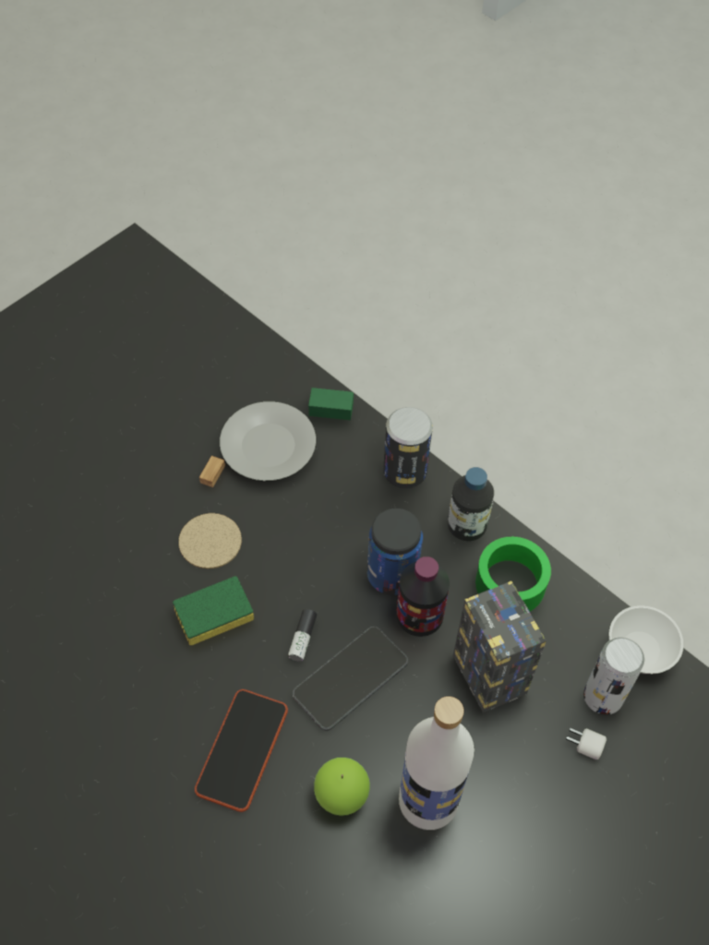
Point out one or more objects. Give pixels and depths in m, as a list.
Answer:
- sponge (213, 610): 1.586 m
- phone (241, 750): 1.497 m

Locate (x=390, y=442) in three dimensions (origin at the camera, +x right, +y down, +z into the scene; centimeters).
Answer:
(5.1, -4.3, 165.2)

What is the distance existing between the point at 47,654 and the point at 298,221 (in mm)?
1801

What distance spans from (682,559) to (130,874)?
1.538m

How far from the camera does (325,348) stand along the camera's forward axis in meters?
2.863

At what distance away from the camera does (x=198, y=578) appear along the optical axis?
64.68 inches

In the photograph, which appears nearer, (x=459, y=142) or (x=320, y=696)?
(x=320, y=696)

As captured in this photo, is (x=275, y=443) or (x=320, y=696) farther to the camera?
(x=275, y=443)

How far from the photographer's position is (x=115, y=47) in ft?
11.433

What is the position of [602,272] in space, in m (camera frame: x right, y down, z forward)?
(0.643, -0.519, 3.018)

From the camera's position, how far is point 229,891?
140.9 cm

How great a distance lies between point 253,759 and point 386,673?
211mm

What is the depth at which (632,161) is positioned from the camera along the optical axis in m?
3.250

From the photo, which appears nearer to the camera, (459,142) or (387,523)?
(387,523)

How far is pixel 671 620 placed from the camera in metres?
1.580

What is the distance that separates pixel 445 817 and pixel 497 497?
1.282m

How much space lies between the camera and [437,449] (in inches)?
106.39

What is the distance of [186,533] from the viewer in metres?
1.678
